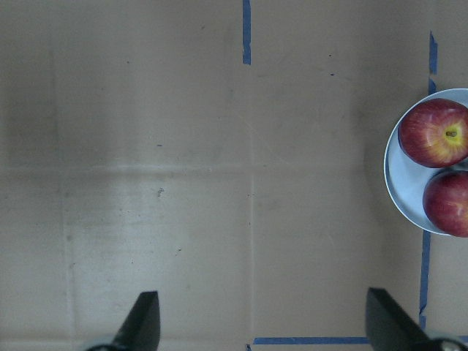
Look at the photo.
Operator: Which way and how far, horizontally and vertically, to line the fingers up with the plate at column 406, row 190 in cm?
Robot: right: 20.1, then up: 1.2
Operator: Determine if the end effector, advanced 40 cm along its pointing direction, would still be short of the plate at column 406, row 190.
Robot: no
